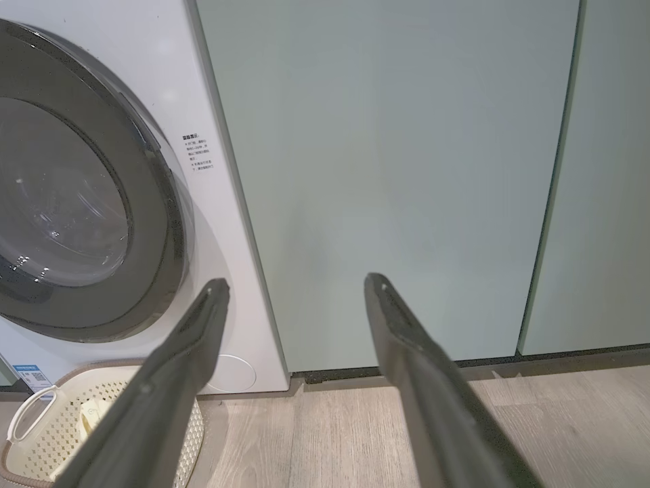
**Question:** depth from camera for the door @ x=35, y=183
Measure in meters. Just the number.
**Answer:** 0.47

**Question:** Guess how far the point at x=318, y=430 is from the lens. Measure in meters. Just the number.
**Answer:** 0.61

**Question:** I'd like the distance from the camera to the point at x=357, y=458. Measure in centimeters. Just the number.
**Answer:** 56

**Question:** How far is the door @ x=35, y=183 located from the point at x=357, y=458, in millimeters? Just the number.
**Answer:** 689

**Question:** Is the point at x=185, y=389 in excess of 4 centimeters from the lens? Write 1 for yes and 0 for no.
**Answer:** 1

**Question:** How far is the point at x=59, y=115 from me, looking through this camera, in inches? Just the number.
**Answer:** 15

